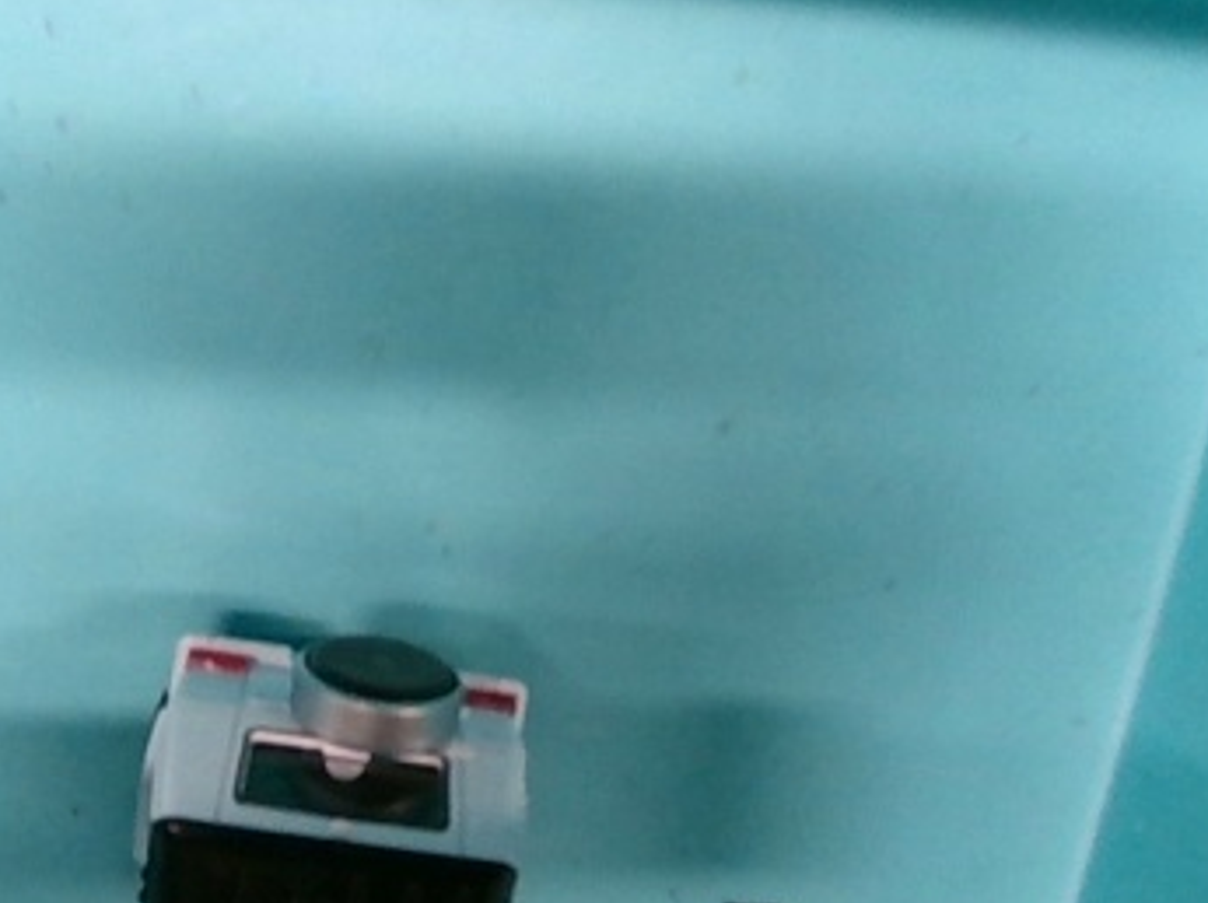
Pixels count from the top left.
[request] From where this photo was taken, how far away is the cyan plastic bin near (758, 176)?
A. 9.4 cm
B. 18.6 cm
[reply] B.
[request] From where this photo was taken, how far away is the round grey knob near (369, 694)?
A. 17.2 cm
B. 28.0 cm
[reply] A.
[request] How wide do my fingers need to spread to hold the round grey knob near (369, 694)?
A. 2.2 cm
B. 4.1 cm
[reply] A.
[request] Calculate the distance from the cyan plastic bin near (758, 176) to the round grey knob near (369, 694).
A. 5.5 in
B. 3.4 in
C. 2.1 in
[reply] B.
